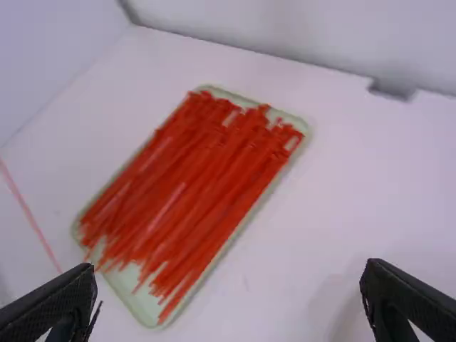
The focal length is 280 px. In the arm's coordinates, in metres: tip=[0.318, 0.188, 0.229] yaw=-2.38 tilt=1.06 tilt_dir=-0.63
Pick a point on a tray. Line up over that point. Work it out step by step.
Tray: at (143, 303)
Where the gripper would land: (303, 331)
Offset right in the picture ≈ -0.209 m
Offset up in the picture ≈ 0.037 m
Picture right, in the arm's axes = (cos(yaw), sin(yaw)) = (cos(-2.38), sin(-2.38)) = (-0.724, -0.690)
Picture up, in the arm's axes = (-sin(yaw), cos(yaw)) = (0.690, -0.724)
Move = offset right * picture right + offset up * picture up = -0.209 * (-0.724, -0.690) + 0.037 * (0.690, -0.724) = (0.177, 0.117) m
New position = tip + move = (0.318, 0.188) + (0.177, 0.117) = (0.495, 0.305) m
Length of the move = sqrt(0.177^2 + 0.117^2) = 0.212 m
Already lined up (within 0.02 m)? 0.212 >= 0.02, so no
